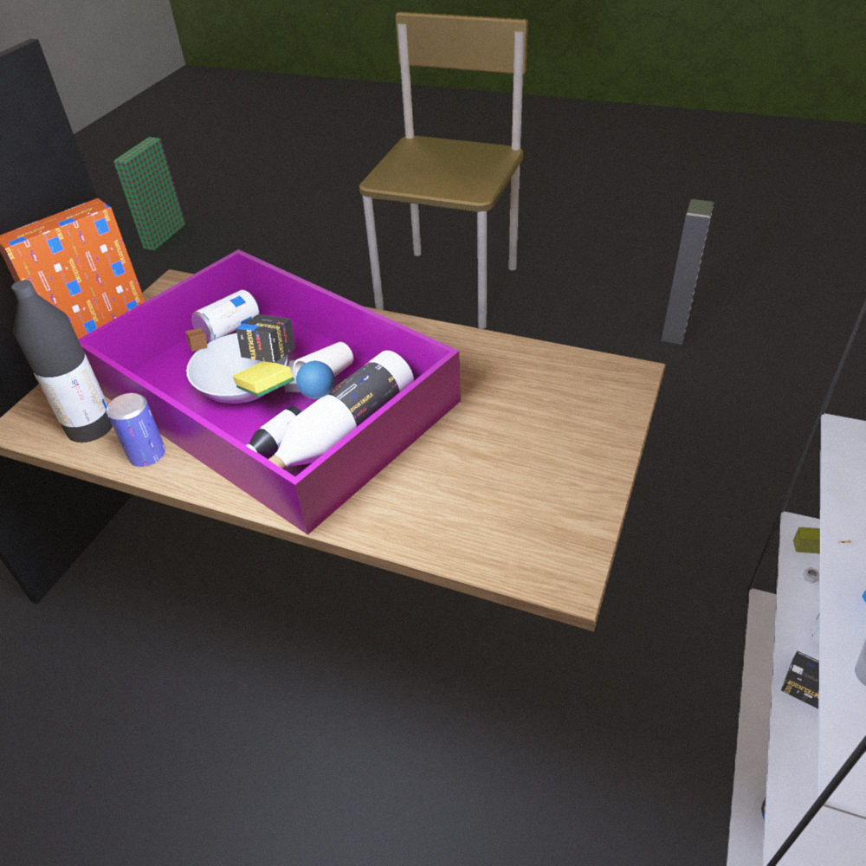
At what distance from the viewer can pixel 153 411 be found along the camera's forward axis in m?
1.377

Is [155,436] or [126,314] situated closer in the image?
[155,436]

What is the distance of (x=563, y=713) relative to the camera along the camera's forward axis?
1.634 metres

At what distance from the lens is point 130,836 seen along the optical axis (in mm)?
1494

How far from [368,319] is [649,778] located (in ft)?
3.464

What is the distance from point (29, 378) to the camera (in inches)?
67.58

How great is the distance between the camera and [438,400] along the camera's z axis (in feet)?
4.546

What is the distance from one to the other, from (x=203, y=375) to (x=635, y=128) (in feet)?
9.772

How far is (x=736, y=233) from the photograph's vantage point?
299.7 cm

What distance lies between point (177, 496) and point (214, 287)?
0.528 metres

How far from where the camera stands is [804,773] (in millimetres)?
1245

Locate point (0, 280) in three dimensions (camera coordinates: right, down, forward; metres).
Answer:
(-0.891, -0.315, 1.591)

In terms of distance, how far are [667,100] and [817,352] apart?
201.7 centimetres

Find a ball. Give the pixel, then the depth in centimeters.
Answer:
(315,379), 131.1 centimeters

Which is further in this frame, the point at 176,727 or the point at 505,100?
the point at 505,100

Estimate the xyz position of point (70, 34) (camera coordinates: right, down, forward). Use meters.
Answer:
(-1.807, -1.988, 3.852)

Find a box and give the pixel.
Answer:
(76, 264)

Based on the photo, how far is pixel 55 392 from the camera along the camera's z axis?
1334 millimetres

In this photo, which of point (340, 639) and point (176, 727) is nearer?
point (176, 727)
